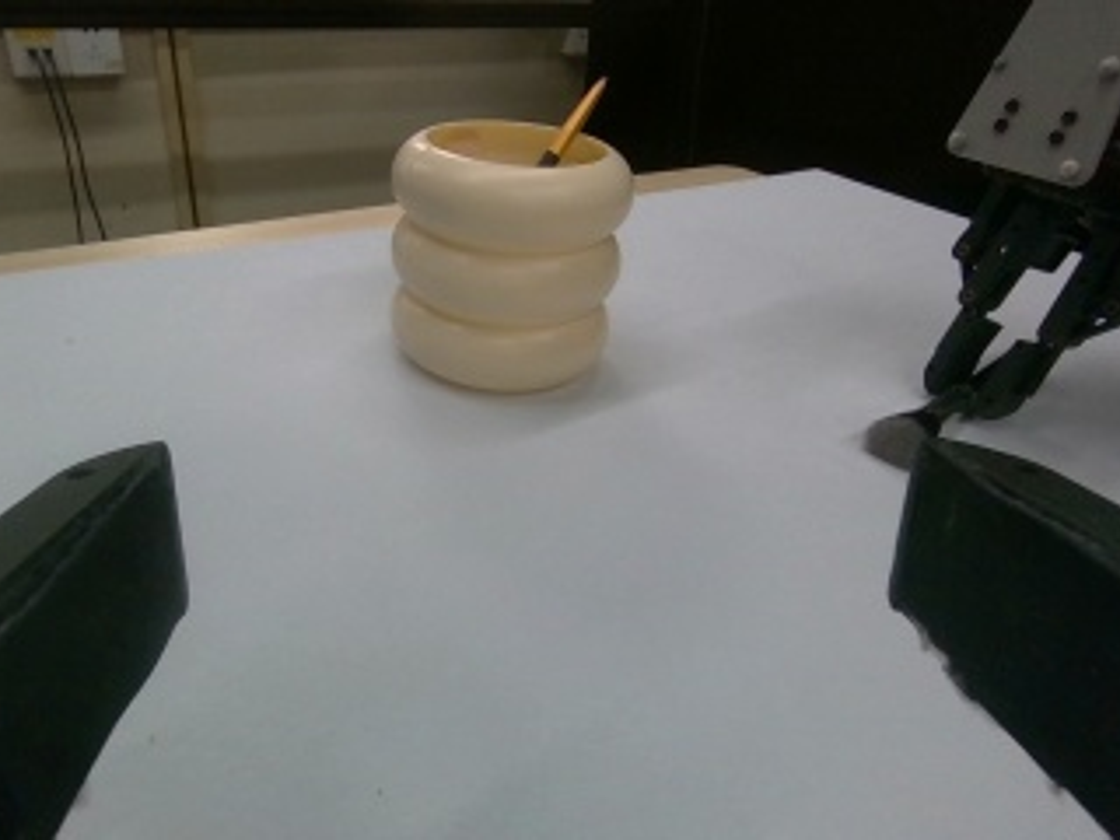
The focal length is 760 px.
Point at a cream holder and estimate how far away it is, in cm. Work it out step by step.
Location: (505, 253)
Endpoints: (393, 255), (617, 255)
Size in pixels = 617 - 393 = 224 px
Real size: about 9.5 cm
Depth = focal length * real size / size in pixels = 760 * 9.5 / 224 = 32.2 cm
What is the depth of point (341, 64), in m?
1.54
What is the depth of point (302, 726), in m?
0.19
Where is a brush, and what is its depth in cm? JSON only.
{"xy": [579, 117], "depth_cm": 33.8}
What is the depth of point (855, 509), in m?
0.28
